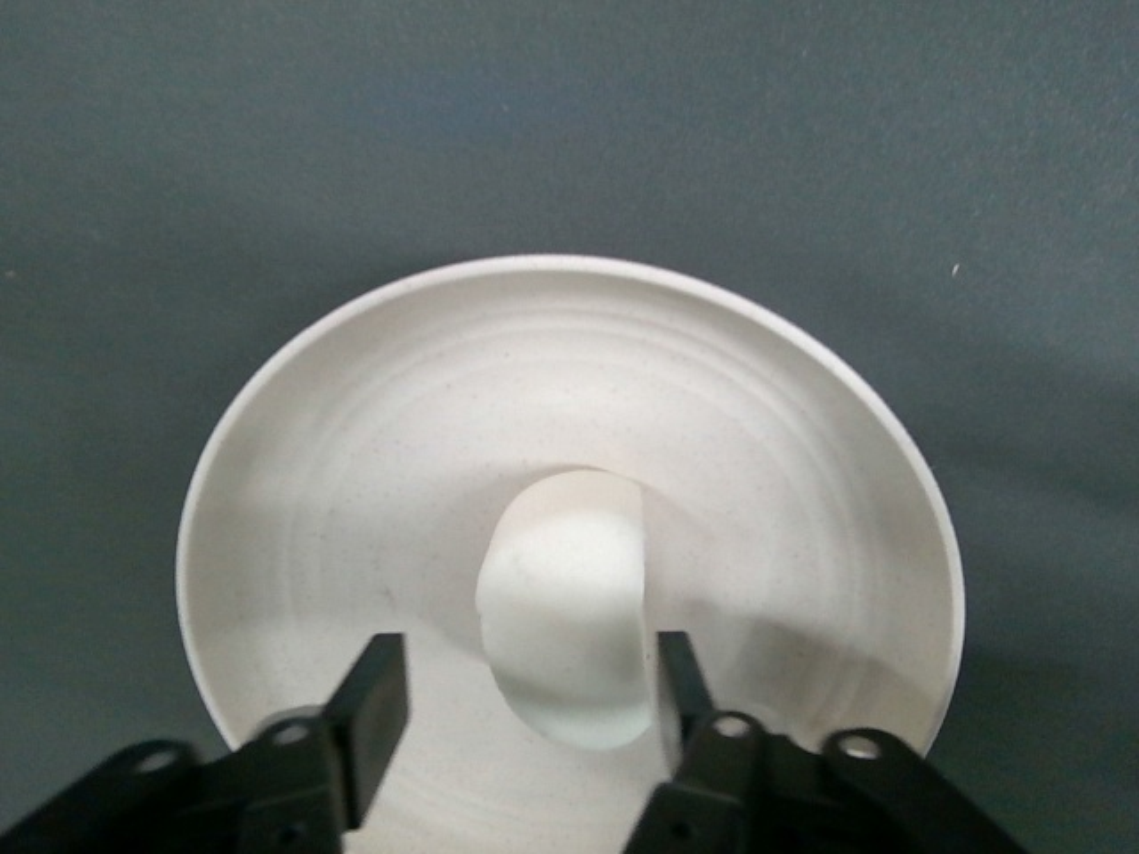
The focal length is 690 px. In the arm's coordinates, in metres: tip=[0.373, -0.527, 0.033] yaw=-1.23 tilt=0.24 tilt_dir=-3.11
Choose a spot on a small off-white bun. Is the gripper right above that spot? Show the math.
Small off-white bun: pixel (566, 607)
Going straight down, the gripper lands at: (531, 695)
Offset right in the picture ≈ 0.010 m
Offset up in the picture ≈ 0.024 m
Picture right, in the arm's axes = (cos(yaw), sin(yaw)) = (cos(-1.23), sin(-1.23)) = (0.334, -0.942)
Picture up, in the arm's axes = (-sin(yaw), cos(yaw)) = (0.942, 0.334)
Move = offset right × picture right + offset up × picture up = 0.010 × (0.334, -0.942) + 0.024 × (0.942, 0.334) = (0.026, -0.001) m
New position = tip + move = (0.373, -0.527) + (0.026, -0.001) = (0.399, -0.528) m
Length of the move = √(0.026² + (-0.001)²) = 0.026 m
Lined up (within 0.02 m)? 0.026 ≥ 0.02, so no
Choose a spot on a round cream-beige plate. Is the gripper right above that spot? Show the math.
Round cream-beige plate: pixel (323, 463)
Going straight down, the gripper lands at: (531, 695)
Offset right in the picture ≈ -0.056 m
Offset up in the picture ≈ 0.048 m
Picture right, in the arm's axes = (cos(yaw), sin(yaw)) = (cos(-1.23), sin(-1.23)) = (0.334, -0.942)
Picture up, in the arm's axes = (-sin(yaw), cos(yaw)) = (0.942, 0.334)
Move = offset right × picture right + offset up × picture up = -0.056 × (0.334, -0.942) + 0.048 × (0.942, 0.334) = (0.027, 0.069) m
New position = tip + move = (0.373, -0.527) + (0.027, 0.069) = (0.400, -0.458) m
Length of the move = √(0.027² + 0.069²) = 0.074 m
Lined up (within 0.02 m)? 0.074 ≥ 0.02, so no
